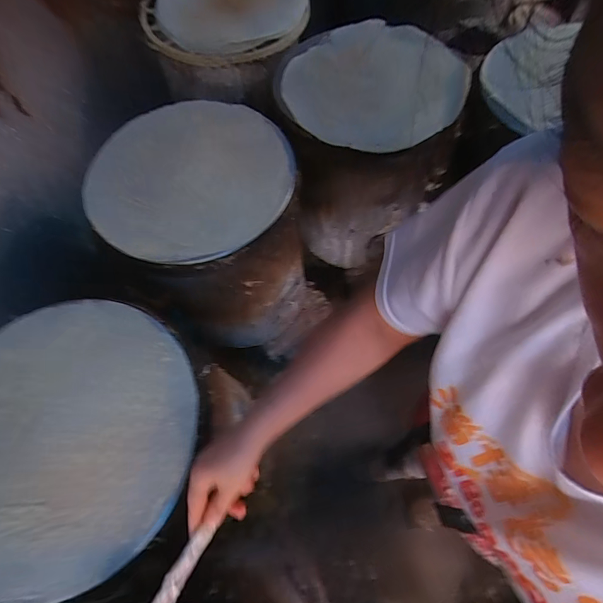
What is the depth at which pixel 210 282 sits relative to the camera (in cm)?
67.5

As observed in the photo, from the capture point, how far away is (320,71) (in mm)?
731

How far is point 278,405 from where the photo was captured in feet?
1.378

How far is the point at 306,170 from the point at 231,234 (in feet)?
0.833

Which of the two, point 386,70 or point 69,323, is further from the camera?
point 386,70

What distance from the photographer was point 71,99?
3.144 ft

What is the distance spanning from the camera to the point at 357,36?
75.6 cm

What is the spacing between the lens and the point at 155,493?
45.3 cm

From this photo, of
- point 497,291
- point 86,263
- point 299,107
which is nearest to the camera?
point 497,291

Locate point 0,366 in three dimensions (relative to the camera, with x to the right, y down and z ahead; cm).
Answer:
(-42.3, 9.1, 51.8)

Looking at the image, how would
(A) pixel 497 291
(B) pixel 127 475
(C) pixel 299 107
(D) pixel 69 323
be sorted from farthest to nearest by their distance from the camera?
(C) pixel 299 107 > (D) pixel 69 323 > (B) pixel 127 475 > (A) pixel 497 291

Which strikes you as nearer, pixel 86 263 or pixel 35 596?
pixel 35 596

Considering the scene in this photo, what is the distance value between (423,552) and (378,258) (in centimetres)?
92.6

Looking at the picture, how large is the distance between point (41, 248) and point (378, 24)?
36.31 inches

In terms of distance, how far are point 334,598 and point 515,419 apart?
1139 millimetres

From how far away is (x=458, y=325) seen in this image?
0.264m

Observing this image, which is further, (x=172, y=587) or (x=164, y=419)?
(x=164, y=419)

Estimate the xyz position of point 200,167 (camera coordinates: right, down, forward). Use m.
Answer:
(-0.183, -0.243, 0.668)

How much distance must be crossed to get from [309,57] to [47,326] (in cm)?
70.4

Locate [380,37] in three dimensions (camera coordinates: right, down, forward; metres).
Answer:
(0.161, -0.543, 0.756)

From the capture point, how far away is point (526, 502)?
26.2 centimetres

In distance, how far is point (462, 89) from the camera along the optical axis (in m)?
0.691

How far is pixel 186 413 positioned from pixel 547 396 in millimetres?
410
